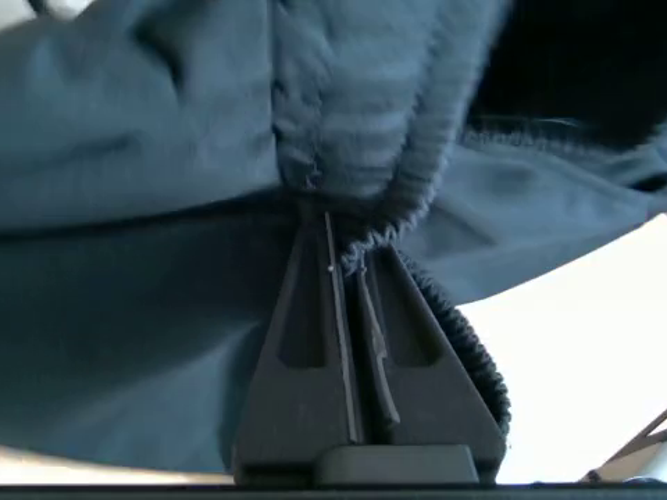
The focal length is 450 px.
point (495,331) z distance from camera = 1.28 m
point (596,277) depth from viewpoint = 1.38 m
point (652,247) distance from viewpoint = 1.44 m
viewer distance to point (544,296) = 1.33 m
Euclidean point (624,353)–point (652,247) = 0.36 m
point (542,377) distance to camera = 1.27 m
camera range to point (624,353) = 1.33 m
